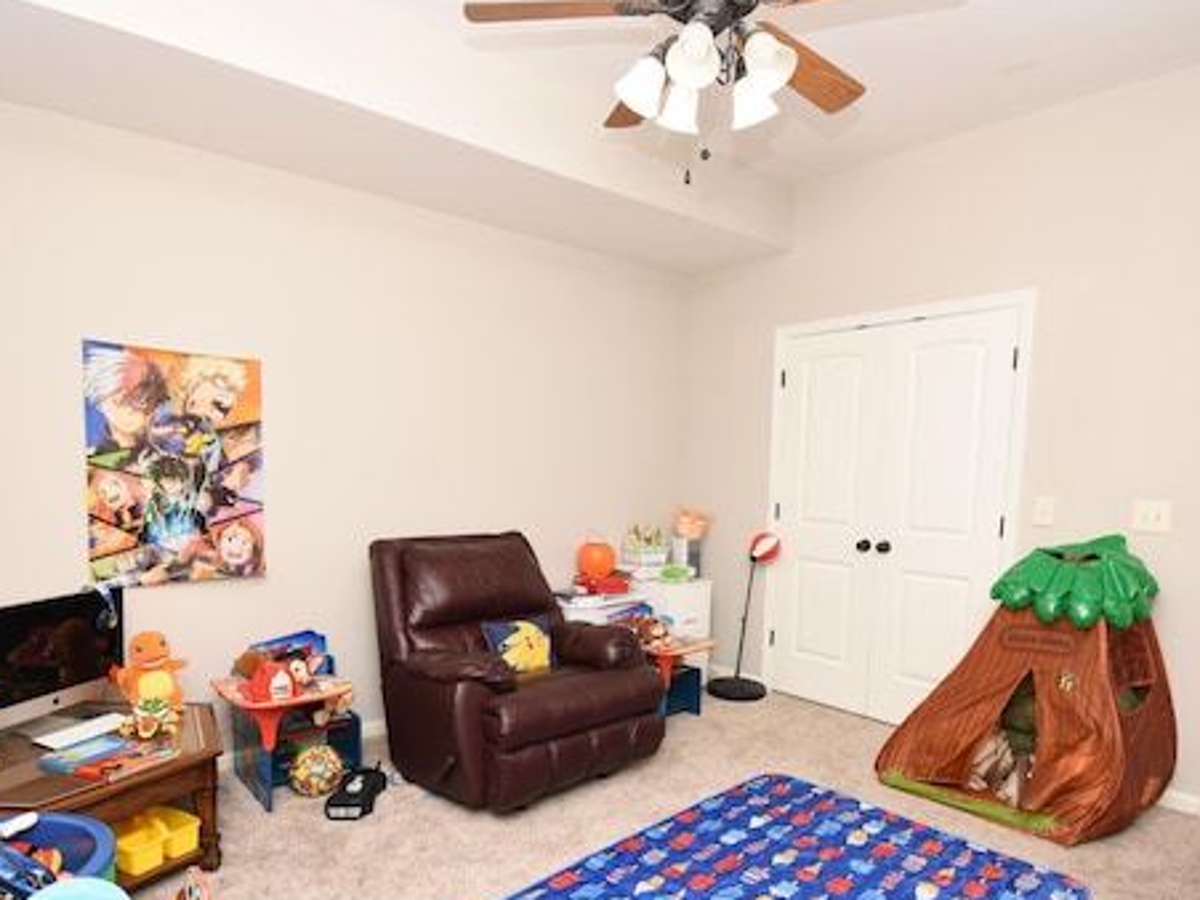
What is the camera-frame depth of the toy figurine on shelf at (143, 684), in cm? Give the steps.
Edge pixels: (148, 631), (148, 739)
Physical size across the line of sight ≈ 35.9 cm
Apparent size = 739 - 631 = 108 px
Focal length ≈ 780 px
Depth = focal length · physical size / apparent size = 780 · 35.9 / 108 = 259.3 cm
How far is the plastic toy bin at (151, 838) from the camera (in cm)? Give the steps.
Edge pixels: (116, 858), (200, 821)
Physical size across the line of sight ≈ 28.3 cm
Apparent size = √((200 - 116)² + (858 - 821)²) = 92 px
Depth = focal length · physical size / apparent size = 780 · 28.3 / 92 = 239.9 cm
